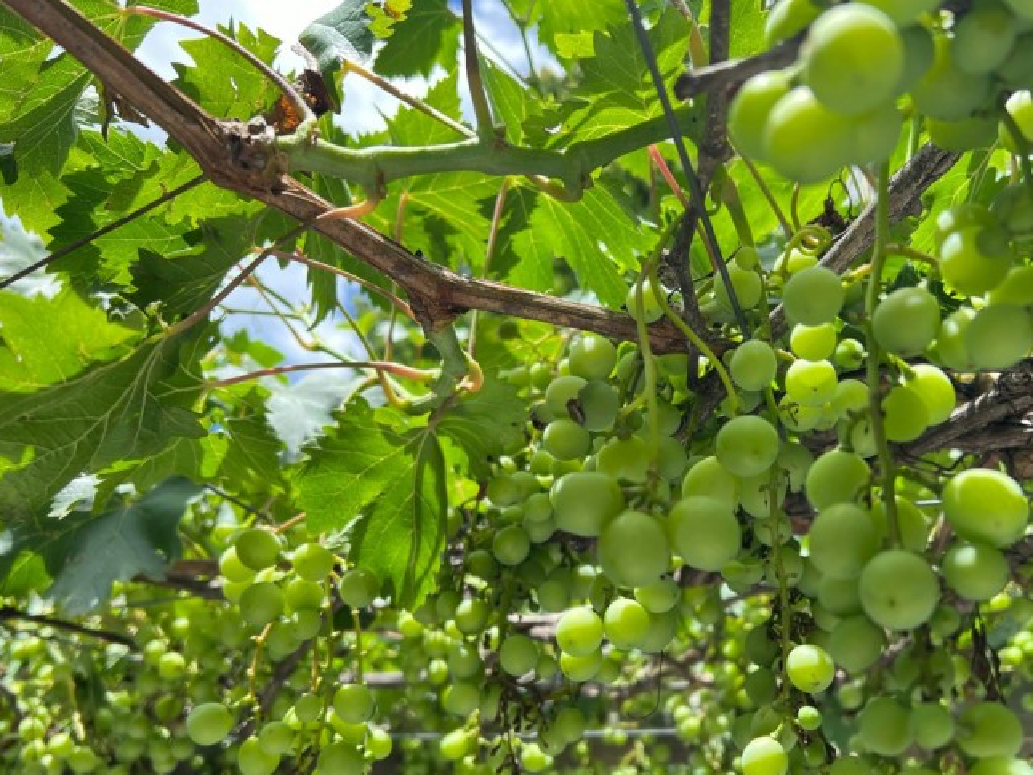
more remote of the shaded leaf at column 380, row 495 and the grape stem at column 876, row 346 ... The shaded leaf
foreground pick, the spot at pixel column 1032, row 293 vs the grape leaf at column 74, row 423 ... The spot at pixel column 1032, row 293
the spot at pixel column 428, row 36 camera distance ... 57.8 centimeters
